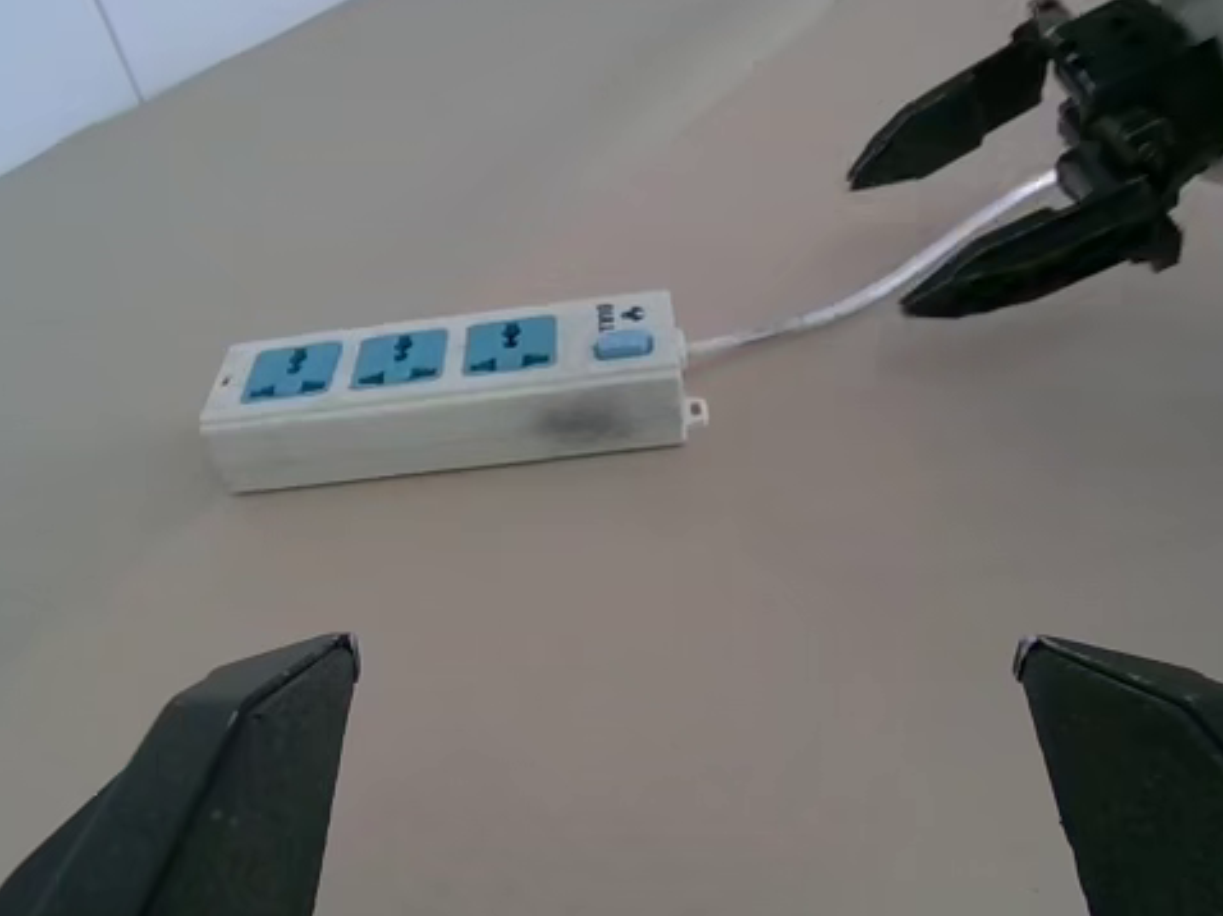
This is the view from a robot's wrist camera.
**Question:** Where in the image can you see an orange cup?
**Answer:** Not in this picture

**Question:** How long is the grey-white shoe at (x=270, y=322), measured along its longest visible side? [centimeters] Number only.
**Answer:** Not in the image

